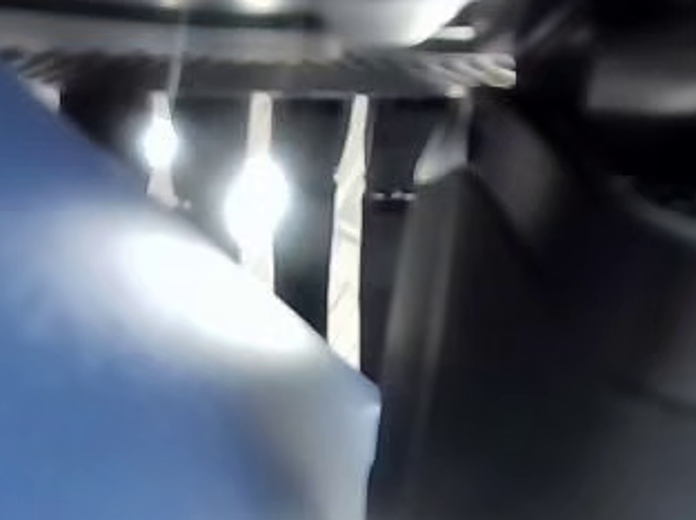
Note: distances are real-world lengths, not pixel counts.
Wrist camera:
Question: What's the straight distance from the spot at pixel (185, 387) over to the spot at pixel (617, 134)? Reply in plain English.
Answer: Straight-line distance, the spot at pixel (185, 387) to the spot at pixel (617, 134): 4.4 cm.

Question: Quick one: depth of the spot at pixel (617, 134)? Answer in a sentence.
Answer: In camera coordinates, the spot at pixel (617, 134) has a depth of 5.5 cm.

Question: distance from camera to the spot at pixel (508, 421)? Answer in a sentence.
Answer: The z-distance from the camera to the spot at pixel (508, 421) is 5.9 cm.

